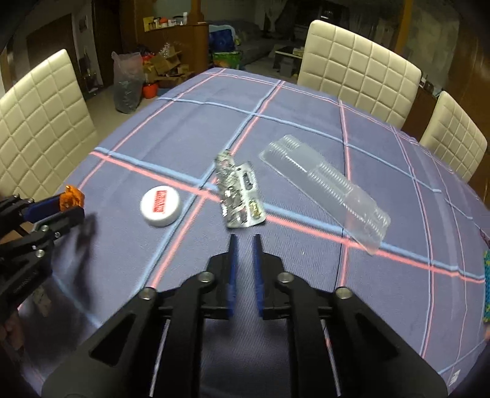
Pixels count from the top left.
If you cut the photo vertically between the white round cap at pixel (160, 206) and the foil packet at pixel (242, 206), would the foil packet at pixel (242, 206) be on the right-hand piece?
yes
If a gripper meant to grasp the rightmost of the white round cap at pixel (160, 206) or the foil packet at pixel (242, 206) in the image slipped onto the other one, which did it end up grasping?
the white round cap
